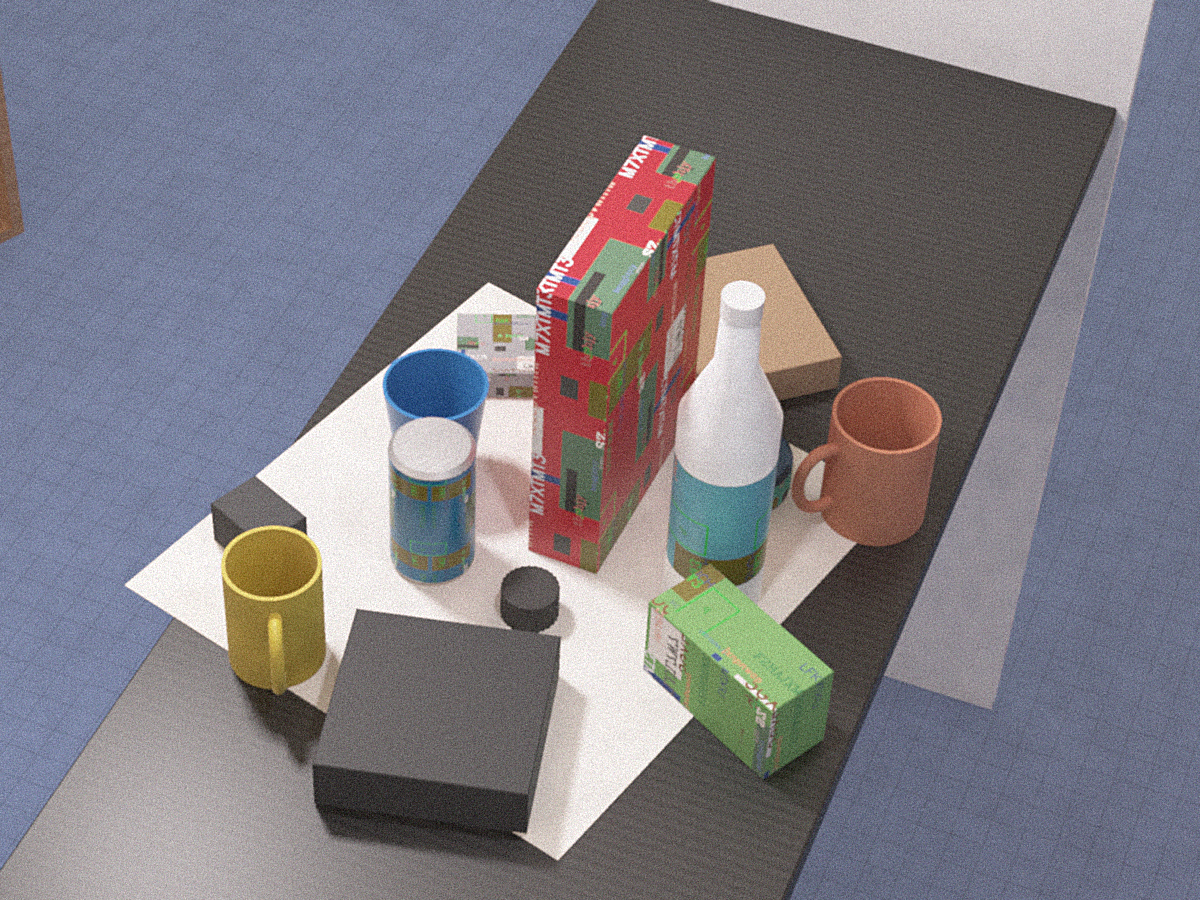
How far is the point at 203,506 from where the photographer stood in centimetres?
331.0

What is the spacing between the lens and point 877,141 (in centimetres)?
245.7

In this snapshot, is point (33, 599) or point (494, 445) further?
point (33, 599)

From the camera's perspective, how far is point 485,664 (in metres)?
1.932

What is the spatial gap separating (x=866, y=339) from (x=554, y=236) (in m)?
0.293

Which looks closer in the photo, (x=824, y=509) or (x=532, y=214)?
(x=824, y=509)

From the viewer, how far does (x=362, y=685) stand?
1913mm

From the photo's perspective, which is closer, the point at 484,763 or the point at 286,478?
the point at 484,763

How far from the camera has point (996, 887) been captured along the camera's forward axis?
9.681ft

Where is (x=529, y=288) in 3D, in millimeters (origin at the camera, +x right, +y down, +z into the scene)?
(-61, -139, 2293)

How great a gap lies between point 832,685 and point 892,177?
0.610 m

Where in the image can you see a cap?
[529, 599]

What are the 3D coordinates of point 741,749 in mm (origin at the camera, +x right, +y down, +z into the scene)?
(103, 217, 1930)

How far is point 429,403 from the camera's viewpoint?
211.5 centimetres

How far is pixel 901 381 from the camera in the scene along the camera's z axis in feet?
6.818

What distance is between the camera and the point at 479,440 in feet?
7.082

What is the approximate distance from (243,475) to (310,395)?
165 millimetres

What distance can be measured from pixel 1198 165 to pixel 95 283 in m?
1.587
